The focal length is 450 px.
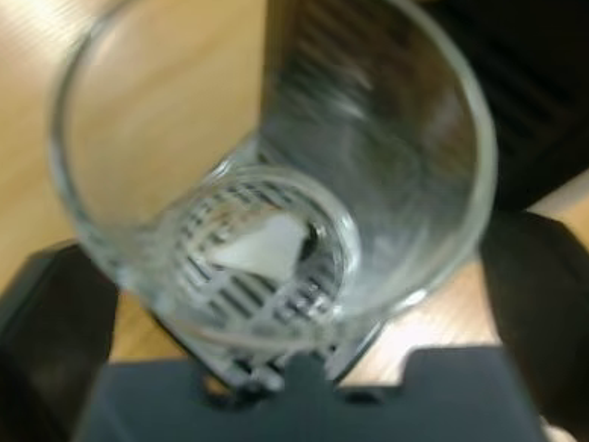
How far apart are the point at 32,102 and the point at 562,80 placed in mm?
193

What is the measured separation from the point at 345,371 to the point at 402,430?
0.328 ft

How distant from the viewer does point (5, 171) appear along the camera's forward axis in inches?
7.01

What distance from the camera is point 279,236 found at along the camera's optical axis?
0.149 meters

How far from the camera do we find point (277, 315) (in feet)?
0.467

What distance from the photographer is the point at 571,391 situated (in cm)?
7.8

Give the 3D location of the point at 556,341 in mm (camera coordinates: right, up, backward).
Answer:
(48, -22, -81)

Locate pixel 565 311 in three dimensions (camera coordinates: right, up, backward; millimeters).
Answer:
(49, -16, -79)

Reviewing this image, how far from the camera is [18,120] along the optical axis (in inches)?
7.38

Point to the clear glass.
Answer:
(273, 144)

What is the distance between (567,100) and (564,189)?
0.96 inches

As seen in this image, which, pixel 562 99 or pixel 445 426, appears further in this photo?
pixel 562 99

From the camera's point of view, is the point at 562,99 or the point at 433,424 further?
the point at 562,99

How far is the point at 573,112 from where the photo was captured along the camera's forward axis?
8.2cm

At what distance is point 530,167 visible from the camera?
98 millimetres

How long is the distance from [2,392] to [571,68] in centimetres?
10.9

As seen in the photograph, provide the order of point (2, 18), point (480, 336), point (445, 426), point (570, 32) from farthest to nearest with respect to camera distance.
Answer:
point (2, 18)
point (480, 336)
point (570, 32)
point (445, 426)

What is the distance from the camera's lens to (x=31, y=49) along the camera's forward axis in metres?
0.202
